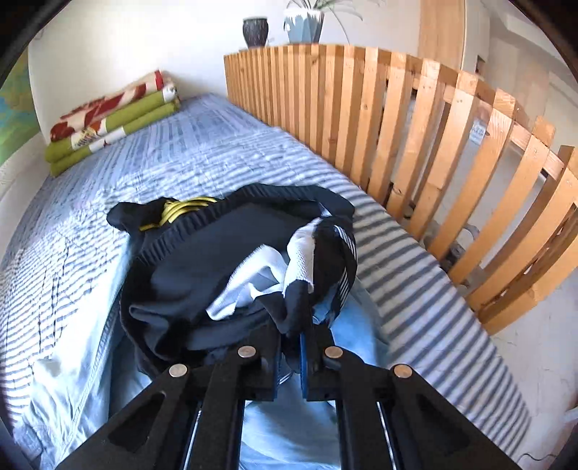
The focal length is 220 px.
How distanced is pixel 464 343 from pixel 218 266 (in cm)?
29.6

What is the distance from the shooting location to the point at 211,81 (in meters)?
1.05

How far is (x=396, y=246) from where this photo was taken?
11.62 inches

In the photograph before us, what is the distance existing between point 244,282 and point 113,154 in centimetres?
100.0

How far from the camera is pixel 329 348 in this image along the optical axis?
0.247 ft

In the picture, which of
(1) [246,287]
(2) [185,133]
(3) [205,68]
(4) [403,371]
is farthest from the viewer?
(3) [205,68]

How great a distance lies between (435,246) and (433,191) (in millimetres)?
81

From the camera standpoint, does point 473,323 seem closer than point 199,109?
Yes

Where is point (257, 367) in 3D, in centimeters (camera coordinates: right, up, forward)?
(-1.0, -4.1, 7.0)

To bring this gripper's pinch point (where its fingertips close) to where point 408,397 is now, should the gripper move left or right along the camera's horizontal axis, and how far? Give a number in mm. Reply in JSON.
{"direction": "right", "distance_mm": 35}

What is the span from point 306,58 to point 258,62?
0.32 metres

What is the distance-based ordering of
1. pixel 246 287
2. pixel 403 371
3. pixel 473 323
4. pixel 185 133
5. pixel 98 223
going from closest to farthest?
pixel 403 371
pixel 246 287
pixel 473 323
pixel 98 223
pixel 185 133

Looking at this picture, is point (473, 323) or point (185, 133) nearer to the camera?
point (473, 323)

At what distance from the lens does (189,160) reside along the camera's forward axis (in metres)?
0.51

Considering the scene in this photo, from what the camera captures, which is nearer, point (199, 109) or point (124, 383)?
point (124, 383)

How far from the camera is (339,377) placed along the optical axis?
6.4cm

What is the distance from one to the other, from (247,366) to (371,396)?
41 mm

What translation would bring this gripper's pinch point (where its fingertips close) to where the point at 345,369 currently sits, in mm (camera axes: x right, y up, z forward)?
(18, -2, -65)

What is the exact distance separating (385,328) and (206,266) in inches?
7.82

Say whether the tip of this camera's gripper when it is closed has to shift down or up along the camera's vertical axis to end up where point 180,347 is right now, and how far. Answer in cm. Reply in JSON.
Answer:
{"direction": "down", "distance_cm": 3.8}

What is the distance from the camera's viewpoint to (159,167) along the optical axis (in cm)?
50.6

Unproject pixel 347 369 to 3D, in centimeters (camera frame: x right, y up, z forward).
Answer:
(2.0, -3.9, 6.4)

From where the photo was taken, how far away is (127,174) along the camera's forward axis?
0.52 meters

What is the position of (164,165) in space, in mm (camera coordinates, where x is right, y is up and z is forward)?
(-329, 231, 509)

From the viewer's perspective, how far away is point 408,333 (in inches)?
8.62

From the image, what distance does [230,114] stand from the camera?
75.1 centimetres

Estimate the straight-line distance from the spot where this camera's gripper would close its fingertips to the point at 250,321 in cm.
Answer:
2.6
